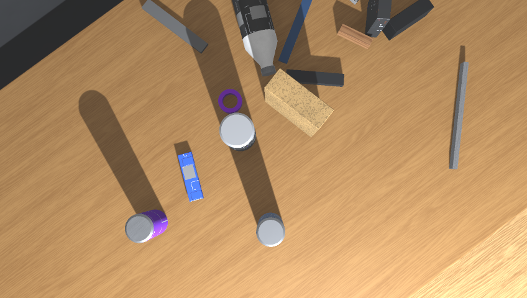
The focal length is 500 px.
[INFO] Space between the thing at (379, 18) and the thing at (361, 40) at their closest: 0.4 centimetres
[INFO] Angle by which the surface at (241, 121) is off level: 0°
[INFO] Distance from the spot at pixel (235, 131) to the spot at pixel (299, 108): 13.0 centimetres
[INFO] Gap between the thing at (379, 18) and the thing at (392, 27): 0.9 centimetres
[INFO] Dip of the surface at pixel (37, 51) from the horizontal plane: 90°
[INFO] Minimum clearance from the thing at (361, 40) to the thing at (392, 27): 3.3 centimetres
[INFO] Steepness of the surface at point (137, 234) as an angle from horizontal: 0°
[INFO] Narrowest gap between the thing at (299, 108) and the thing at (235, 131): 5.5 centimetres
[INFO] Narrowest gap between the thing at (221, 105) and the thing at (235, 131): 1.6 centimetres
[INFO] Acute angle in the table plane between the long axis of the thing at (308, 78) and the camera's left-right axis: 5°
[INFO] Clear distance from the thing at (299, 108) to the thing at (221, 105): 4.8 centimetres
